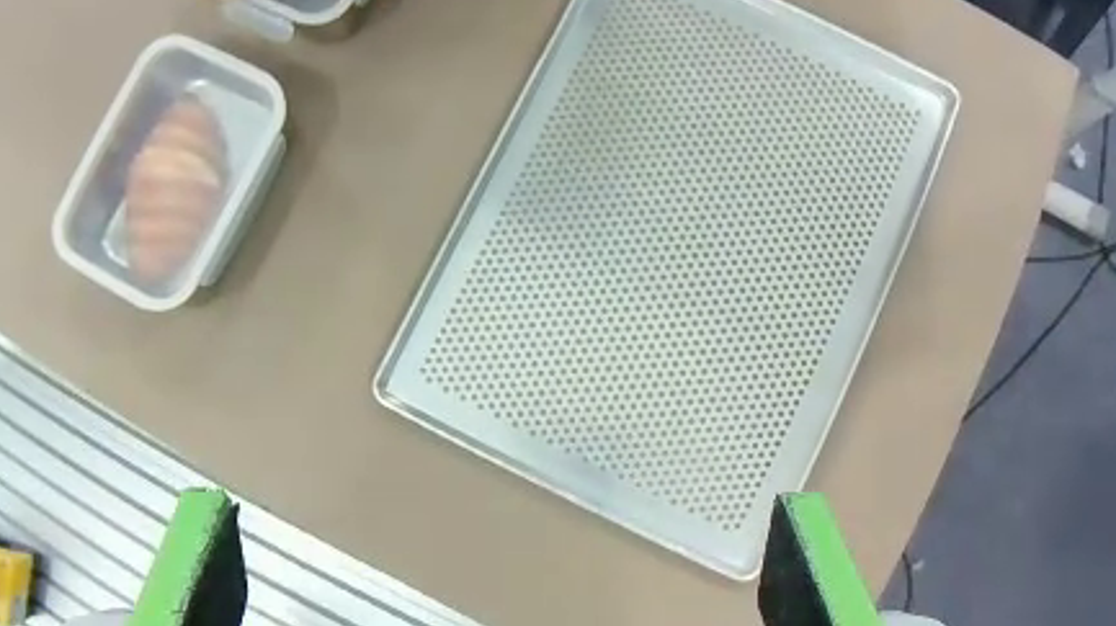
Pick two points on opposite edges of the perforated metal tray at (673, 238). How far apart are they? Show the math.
True size: about 31.0 cm
Opposite edges: (488, 156), (864, 344)
Apparent size = sqrt((864 - 488)^2 + (344 - 156)^2) = 420 px
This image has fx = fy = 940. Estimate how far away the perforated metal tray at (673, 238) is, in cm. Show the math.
Depth = focal length * true size / apparent size = 940 * 31.0 / 420 = 69.4 cm
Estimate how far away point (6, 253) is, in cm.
71.4
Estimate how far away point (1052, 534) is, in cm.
142.0
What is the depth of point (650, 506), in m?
0.640
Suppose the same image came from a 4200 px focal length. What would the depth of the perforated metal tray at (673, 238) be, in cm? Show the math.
Depth = focal length * true size / apparent size = 4200 * 31.0 / 420 = 310.0 cm
